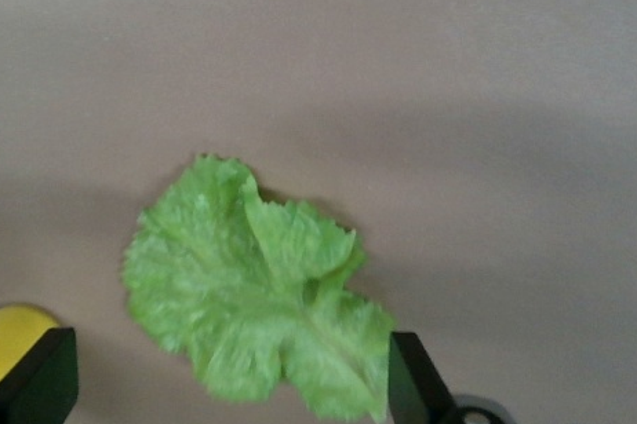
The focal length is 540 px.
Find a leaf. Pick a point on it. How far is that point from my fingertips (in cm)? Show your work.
Where the fingertips would meet: at (237, 343), depth ≈ 16.4 cm
Leaf: at (233, 277), depth ≈ 26.8 cm
Forward = object depth - fingertip depth = 26.8 - 16.4 = 10.4 cm
Right of the fingertips ≈ -0.9 cm
Down from the fingertips ≈ 0.4 cm
Distance = √(forward² + right² + down²) = √(10.4² + (-0.9)² + 0.4²) = 10.4 cm
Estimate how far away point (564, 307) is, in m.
0.282
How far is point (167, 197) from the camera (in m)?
0.263
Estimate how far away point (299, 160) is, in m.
0.268
